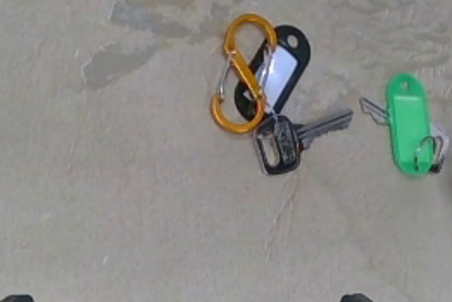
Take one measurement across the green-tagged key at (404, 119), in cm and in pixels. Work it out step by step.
Physical size ≈ 4.5 cm
Opposite edges: (386, 88), (435, 169)
Apparent size = √((435 - 386)² + (169 - 88)²) = 95 px
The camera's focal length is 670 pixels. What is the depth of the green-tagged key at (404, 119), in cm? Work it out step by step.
Distance from the camera = focal length · physical size / apparent size = 670 · 4.5 / 95 = 31.7 cm
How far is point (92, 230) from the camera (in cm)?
25.5
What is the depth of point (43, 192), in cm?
24.9
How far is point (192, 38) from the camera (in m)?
0.278
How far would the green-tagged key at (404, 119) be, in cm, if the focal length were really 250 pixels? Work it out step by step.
Distance from the camera = focal length · physical size / apparent size = 250 · 4.5 / 95 = 11.8 cm
